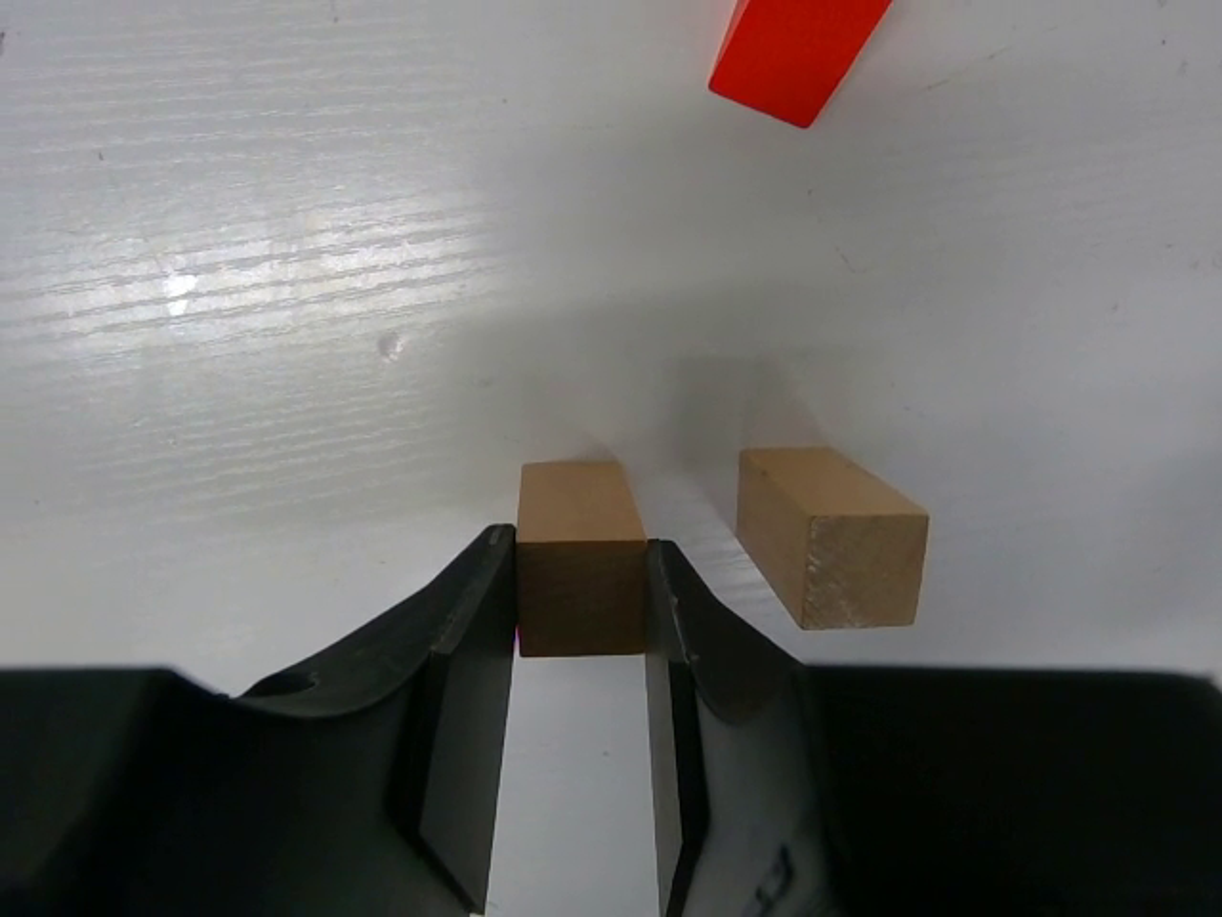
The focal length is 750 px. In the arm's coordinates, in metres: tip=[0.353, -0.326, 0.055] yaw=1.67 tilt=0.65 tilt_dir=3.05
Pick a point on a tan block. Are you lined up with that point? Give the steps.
Tan block: at (579, 520)
Going straight down, the gripper lands at: (580, 549)
Error right in the image ≈ 0.000 m
Error up in the image ≈ 0.007 m
Image right, in the arm's axes = (cos(yaw), sin(yaw)) = (cos(1.67), sin(1.67)) = (-0.099, 0.995)
Image up, in the arm's axes = (-sin(yaw), cos(yaw)) = (-0.995, -0.099)
Move = error right * image right + error up * image up = 0.000 * (-0.099, 0.995) + 0.007 * (-0.995, -0.099) = (-0.007, -0.001) m
Goal = tip + move = (0.353, -0.326) + (-0.007, -0.001) = (0.346, -0.327) m
Length of the move = sqrt((-0.007)^2 + (-0.001)^2) = 0.007 m
Lined up (within 0.02 m)? 0.007 < 0.02, so yes
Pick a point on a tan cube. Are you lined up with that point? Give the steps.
Tan cube: at (829, 533)
Going straight down, the gripper lands at: (580, 549)
Error right in the image ≈ 0.047 m
Error up in the image ≈ 0.005 m
Image right, in the arm's axes = (cos(yaw), sin(yaw)) = (cos(1.67), sin(1.67)) = (-0.099, 0.995)
Image up, in the arm's axes = (-sin(yaw), cos(yaw)) = (-0.995, -0.099)
Move = error right * image right + error up * image up = 0.047 * (-0.099, 0.995) + 0.005 * (-0.995, -0.099) = (-0.010, 0.046) m
Goal = tip + move = (0.353, -0.326) + (-0.010, 0.046) = (0.343, -0.280) m
Length of the move = sqrt((-0.010)^2 + 0.046^2) = 0.047 m
Lined up (within 0.02 m)? 0.047 >= 0.02, so no
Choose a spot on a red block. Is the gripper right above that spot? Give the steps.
Red block: at (787, 56)
Going straight down, the gripper lands at: (580, 549)
Error right in the image ≈ 0.047 m
Error up in the image ≈ 0.098 m
Image right, in the arm's axes = (cos(yaw), sin(yaw)) = (cos(1.67), sin(1.67)) = (-0.099, 0.995)
Image up, in the arm's axes = (-sin(yaw), cos(yaw)) = (-0.995, -0.099)
Move = error right * image right + error up * image up = 0.047 * (-0.099, 0.995) + 0.098 * (-0.995, -0.099) = (-0.102, 0.037) m
Goal = tip + move = (0.353, -0.326) + (-0.102, 0.037) = (0.251, -0.289) m
Length of the move = sqrt((-0.102)^2 + 0.037^2) = 0.109 m
Lined up (within 0.02 m)? 0.109 >= 0.02, so no
